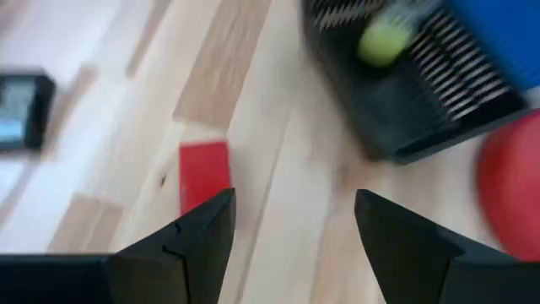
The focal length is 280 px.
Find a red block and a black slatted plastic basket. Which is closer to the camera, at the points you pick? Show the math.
Red block: at (205, 176), depth ≈ 18.8 cm
Black slatted plastic basket: at (423, 105), depth ≈ 23.4 cm
Compare the depths: 18.8 < 23.4
Closer to the camera: red block
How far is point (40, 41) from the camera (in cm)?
23.6
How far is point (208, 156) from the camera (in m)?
0.193
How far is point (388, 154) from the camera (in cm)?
16.2
